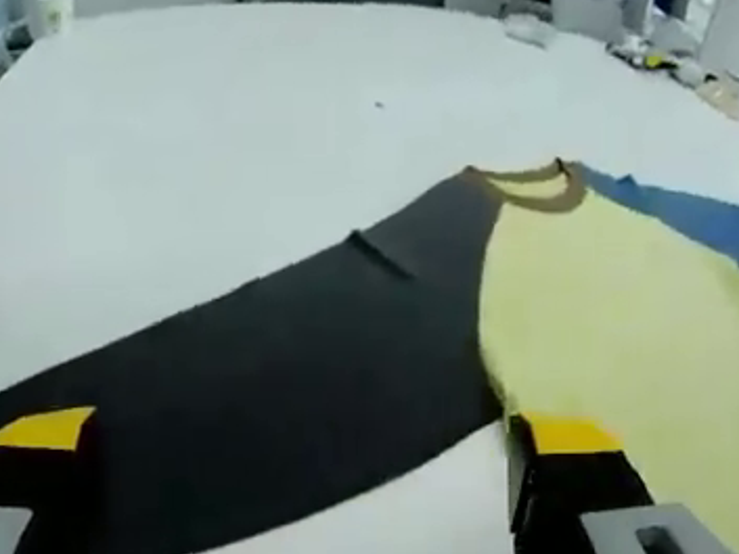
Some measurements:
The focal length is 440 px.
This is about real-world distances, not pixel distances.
The distance separating the spot at pixel (279, 47) and the spot at pixel (507, 124) is roughly 34.4 centimetres.
The distance separating the spot at pixel (19, 224) and the spot at pixel (91, 312) is roughly 11.3 centimetres.
The distance separating the spot at pixel (243, 139) and the spot at pixel (679, 170) is roughly 57.1 centimetres.
The spot at pixel (279, 47) has a depth from the camera of 57.3 centimetres.
